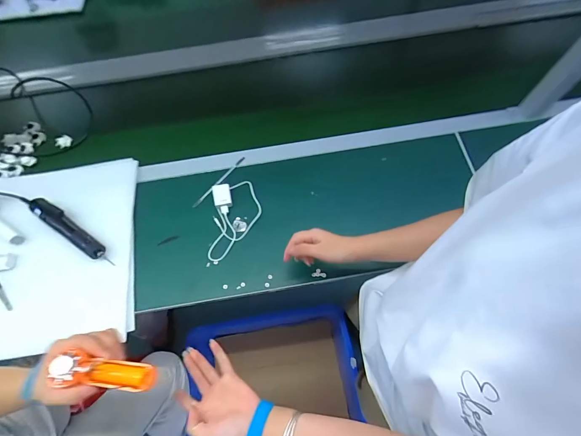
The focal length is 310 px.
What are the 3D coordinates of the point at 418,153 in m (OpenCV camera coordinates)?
(0.303, -0.152, 0.741)

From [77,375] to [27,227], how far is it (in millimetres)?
439

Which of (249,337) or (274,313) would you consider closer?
(274,313)

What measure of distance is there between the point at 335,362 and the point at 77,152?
104.2 cm

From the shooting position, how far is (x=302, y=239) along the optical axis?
525mm

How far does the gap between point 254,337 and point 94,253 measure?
2.230 feet

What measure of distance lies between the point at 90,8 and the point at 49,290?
3.005 ft

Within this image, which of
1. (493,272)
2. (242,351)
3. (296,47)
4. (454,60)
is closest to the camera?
(493,272)

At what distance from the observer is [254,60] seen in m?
0.899

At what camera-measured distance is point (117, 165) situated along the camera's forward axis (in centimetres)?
72.3

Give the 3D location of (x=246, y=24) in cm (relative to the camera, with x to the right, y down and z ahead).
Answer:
(-17.3, -76.8, 124.2)

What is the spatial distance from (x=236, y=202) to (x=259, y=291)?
205 millimetres

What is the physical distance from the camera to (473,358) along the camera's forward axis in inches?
10.28

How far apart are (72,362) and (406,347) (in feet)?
1.331

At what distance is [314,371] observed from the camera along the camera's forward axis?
1124mm

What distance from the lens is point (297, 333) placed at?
1161 millimetres

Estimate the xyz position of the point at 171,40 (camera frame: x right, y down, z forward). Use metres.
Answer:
(-0.475, -0.706, 1.247)

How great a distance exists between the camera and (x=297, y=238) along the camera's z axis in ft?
1.740

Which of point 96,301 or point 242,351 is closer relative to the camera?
point 96,301

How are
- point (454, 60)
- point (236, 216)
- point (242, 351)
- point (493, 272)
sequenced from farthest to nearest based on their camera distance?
point (242, 351) → point (454, 60) → point (236, 216) → point (493, 272)

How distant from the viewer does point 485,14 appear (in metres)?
0.903

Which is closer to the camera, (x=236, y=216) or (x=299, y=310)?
(x=236, y=216)

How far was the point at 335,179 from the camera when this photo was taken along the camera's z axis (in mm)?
723
